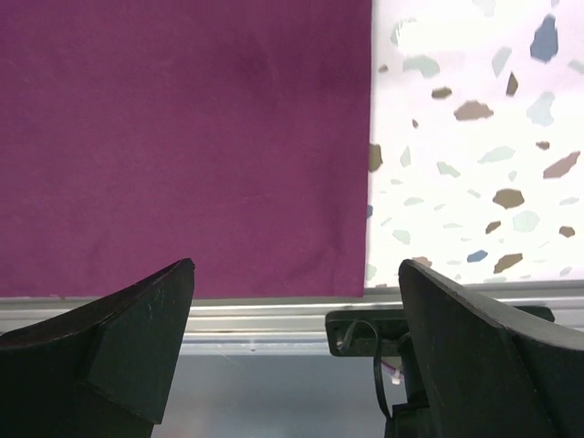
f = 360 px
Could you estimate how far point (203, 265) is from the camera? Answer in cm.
30.7 cm
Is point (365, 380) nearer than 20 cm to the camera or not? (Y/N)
N
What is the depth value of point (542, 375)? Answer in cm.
6.2 cm
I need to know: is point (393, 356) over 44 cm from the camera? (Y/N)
N
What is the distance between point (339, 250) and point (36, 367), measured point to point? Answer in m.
0.234 m
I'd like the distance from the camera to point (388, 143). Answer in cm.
22.0 cm
